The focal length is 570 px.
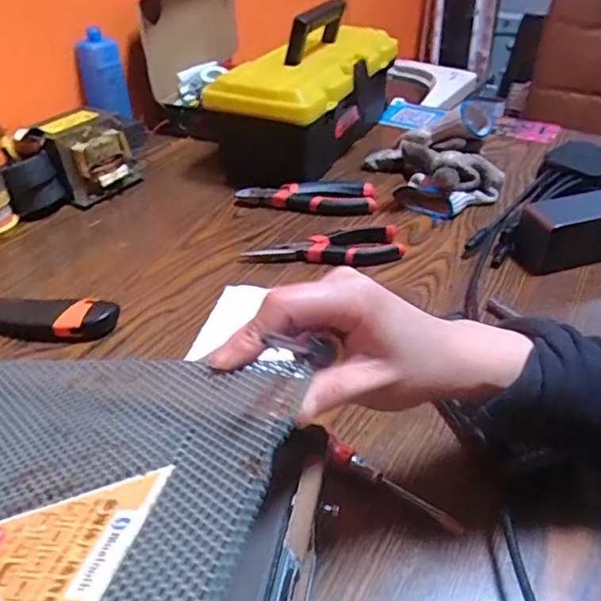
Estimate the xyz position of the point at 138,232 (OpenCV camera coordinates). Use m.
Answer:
(-0.179, -0.075, 0.636)

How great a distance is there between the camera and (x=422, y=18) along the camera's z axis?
185.1 centimetres

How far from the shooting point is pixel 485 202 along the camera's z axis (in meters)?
0.64

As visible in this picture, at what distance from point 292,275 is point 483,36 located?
116.2 cm

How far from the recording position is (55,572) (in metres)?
0.18

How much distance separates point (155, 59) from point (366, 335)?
0.67 m

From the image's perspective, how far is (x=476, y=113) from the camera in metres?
0.67

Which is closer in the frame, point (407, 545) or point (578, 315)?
point (407, 545)

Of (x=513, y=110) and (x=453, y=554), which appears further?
(x=513, y=110)

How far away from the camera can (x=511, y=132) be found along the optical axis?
30.72 inches

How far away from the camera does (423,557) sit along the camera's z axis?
0.33 meters

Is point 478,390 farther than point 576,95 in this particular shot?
No

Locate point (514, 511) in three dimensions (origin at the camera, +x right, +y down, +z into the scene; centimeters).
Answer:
(14.1, 13.9, 36.9)

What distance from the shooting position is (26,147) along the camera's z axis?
24.51 inches

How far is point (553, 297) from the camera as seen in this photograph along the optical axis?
20.64 inches

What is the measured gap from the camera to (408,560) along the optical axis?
331 millimetres

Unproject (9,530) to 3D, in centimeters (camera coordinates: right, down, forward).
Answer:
(-10.4, 8.2, 20.2)

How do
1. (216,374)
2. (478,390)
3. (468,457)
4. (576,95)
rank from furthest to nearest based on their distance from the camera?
1. (576,95)
2. (468,457)
3. (478,390)
4. (216,374)

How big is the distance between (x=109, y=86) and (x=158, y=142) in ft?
0.32

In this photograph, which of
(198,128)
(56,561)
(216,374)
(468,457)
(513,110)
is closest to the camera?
(56,561)

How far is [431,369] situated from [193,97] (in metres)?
0.70

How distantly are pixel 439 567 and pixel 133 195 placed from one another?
536 millimetres

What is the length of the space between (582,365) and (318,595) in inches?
7.51
